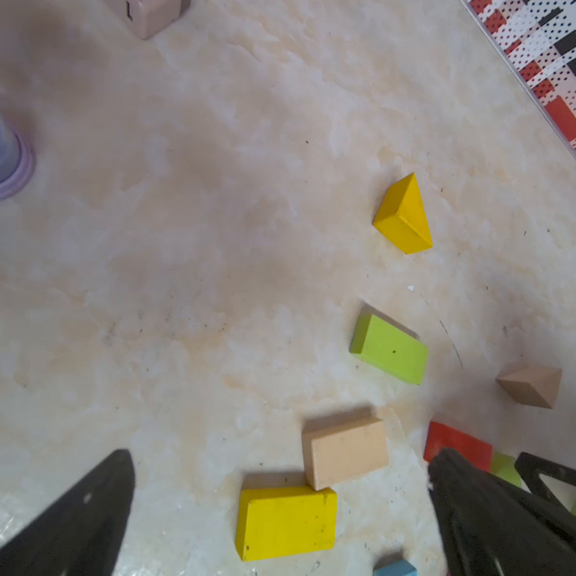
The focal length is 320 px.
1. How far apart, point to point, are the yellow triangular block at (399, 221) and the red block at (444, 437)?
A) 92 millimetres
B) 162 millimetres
B) 162 millimetres
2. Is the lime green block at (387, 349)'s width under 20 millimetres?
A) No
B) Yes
A) No
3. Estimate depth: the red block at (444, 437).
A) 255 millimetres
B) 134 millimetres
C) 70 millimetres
A) 255 millimetres
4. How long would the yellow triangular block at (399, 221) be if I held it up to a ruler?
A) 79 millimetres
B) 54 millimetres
B) 54 millimetres
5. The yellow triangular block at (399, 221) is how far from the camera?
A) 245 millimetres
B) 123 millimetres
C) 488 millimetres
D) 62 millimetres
A) 245 millimetres
